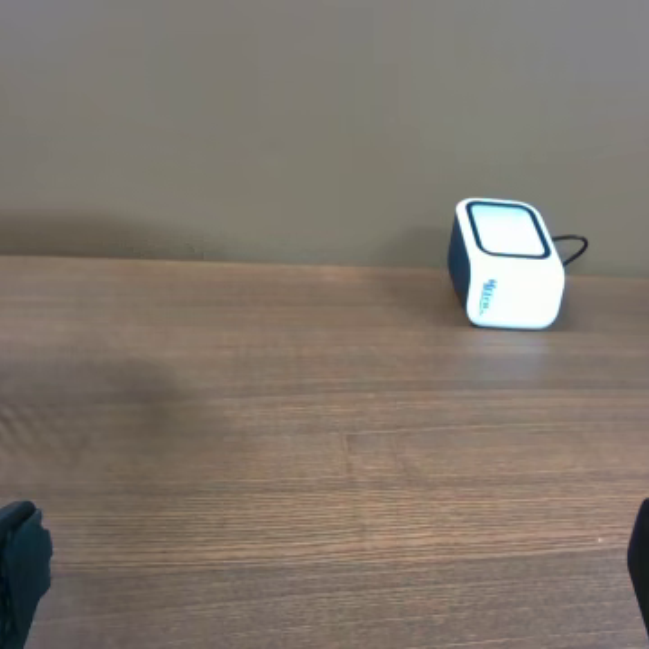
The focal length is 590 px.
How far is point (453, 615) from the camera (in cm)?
28.2
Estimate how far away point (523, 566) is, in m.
0.31
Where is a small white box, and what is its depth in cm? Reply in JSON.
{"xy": [505, 264], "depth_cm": 52.4}
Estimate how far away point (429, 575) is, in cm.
30.1
